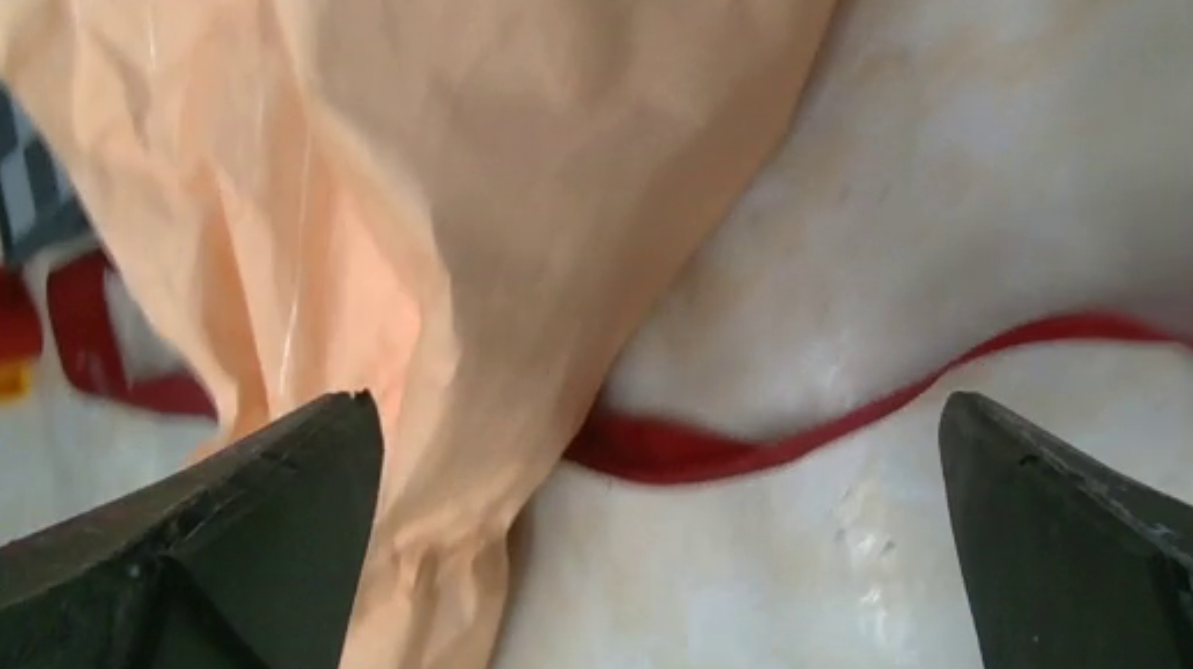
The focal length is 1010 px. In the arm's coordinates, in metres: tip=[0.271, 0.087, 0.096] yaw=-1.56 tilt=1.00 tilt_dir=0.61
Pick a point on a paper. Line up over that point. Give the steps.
Paper: at (408, 119)
Spot straight below the gripper: (925, 336)
Offset right in the picture ≈ -0.047 m
Offset up in the picture ≈ 0.044 m
Picture right, in the arm's axes = (cos(yaw), sin(yaw)) = (cos(-1.56), sin(-1.56)) = (0.011, -1.000)
Picture up, in the arm's axes = (-sin(yaw), cos(yaw)) = (1.000, 0.011)
Move = offset right * picture right + offset up * picture up = -0.047 * (0.011, -1.000) + 0.044 * (1.000, 0.011) = (0.043, 0.047) m
Target = tip + move = (0.271, 0.087) + (0.043, 0.047) = (0.314, 0.134) m
Length of the move = sqrt(0.043^2 + 0.047^2) = 0.064 m
Already lined up (within 0.02 m)? 0.064 >= 0.02, so no
